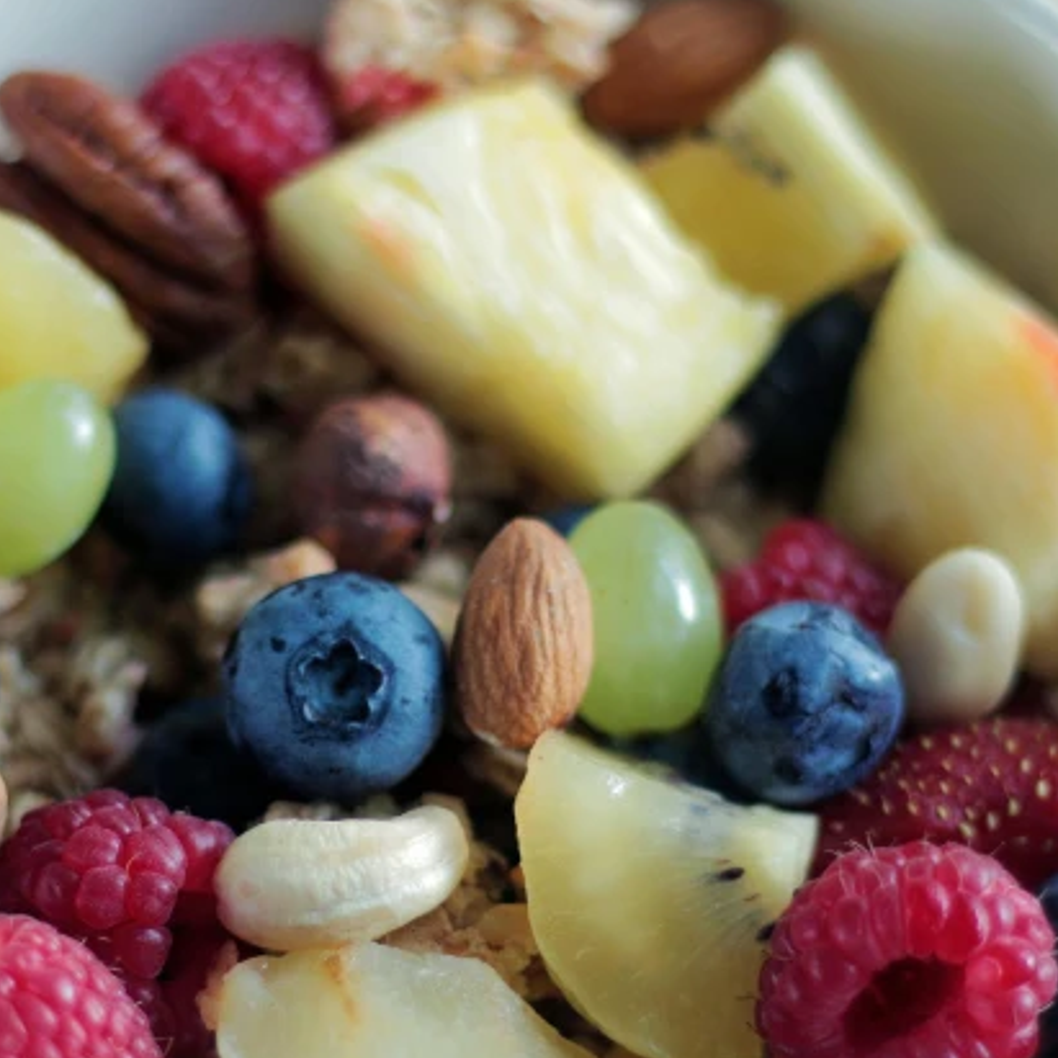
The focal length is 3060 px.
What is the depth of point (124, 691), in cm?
26.2
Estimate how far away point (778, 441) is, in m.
0.286
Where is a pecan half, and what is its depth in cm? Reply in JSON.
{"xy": [124, 207], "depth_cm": 27.2}
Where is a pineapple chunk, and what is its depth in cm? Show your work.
Pixel: (523, 284)
Opposite edges: (328, 160), (719, 413)
Size in the image = √((719 - 328)² + (413 - 160)²) = 466 px
Physical size ≈ 4.2 cm
Distance from the camera = focal length · physical size / size in the image = 3060 · 4.2 / 466 = 27.6 cm
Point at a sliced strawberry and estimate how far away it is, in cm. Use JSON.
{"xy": [1025, 804], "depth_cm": 25.3}
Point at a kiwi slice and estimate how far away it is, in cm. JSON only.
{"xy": [655, 899], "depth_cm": 24.3}
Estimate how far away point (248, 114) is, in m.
0.285
